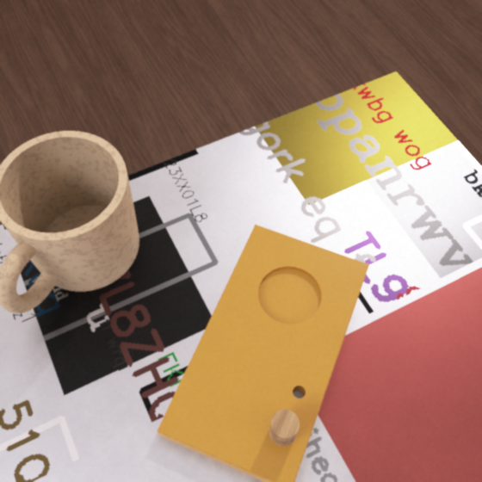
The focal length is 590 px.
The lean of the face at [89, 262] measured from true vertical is 3°.
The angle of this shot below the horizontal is 60°.
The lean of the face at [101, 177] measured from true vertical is 3°.
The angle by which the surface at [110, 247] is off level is 87°.
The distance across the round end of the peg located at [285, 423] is 1.4 cm.
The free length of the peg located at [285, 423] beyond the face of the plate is 1.9 cm.
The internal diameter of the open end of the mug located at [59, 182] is 6.2 cm.
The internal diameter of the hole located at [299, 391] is 0.7 cm.
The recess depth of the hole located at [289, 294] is 0.3 cm.
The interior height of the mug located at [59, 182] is 6.4 cm.
